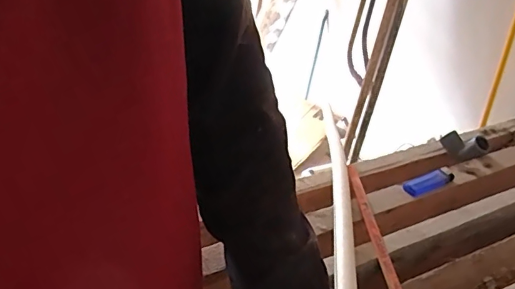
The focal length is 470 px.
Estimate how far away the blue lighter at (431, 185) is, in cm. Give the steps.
Edges: (405, 191), (452, 173)
Physical size: about 6.9 cm
Size in pixels = sqrt((452 - 405)^2 + (191 - 173)^2) = 50 px
Depth = focal length * physical size / size in pixels = 470 * 6.9 / 50 = 64.9 cm
